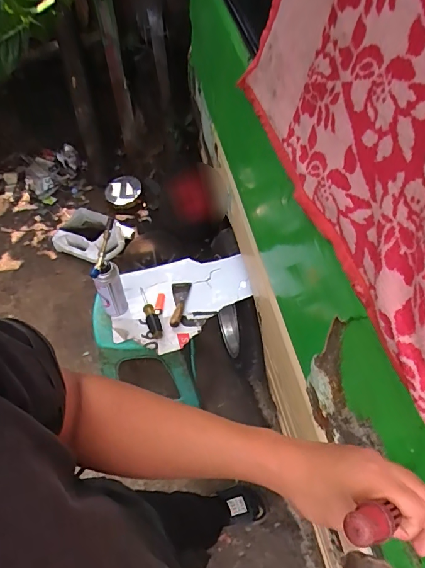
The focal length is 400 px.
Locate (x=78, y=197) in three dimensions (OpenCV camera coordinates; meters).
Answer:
(-0.635, -0.409, 1.890)

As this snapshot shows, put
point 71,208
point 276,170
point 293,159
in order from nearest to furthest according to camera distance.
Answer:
1. point 293,159
2. point 276,170
3. point 71,208

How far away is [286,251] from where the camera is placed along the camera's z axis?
1.163 meters

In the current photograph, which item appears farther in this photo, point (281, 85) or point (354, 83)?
point (281, 85)

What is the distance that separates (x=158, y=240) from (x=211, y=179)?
0.502 metres

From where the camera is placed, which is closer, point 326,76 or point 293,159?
point 326,76

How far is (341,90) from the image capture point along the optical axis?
21.01 inches

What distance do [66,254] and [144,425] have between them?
1518 millimetres

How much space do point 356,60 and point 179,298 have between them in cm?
71.9

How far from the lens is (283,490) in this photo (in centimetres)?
35.1

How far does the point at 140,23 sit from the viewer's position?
140.8 cm

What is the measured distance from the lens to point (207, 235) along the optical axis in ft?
5.420

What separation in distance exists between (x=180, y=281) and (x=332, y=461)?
0.836 m

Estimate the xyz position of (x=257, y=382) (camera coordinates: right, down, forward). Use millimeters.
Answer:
(157, 344, 1410)

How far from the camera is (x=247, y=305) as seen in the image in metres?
1.078

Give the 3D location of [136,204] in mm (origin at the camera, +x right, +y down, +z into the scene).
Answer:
(-356, -371, 1865)

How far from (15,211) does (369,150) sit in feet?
6.111

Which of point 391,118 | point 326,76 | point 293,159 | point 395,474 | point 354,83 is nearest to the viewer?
point 395,474

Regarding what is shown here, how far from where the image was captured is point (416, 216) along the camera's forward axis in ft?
1.392

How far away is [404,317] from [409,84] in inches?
9.60

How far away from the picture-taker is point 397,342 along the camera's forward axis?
43.5cm

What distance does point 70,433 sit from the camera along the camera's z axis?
36.7 cm

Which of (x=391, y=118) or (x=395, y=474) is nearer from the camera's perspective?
(x=395, y=474)
